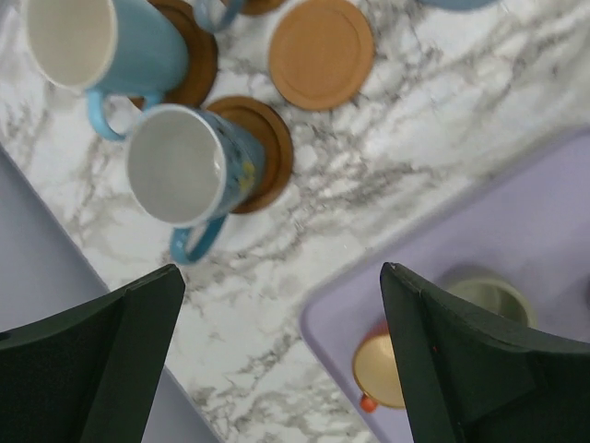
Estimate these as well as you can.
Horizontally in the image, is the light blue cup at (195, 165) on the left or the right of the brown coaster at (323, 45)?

Left.

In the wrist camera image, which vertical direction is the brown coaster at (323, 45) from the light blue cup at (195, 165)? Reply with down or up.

Up.

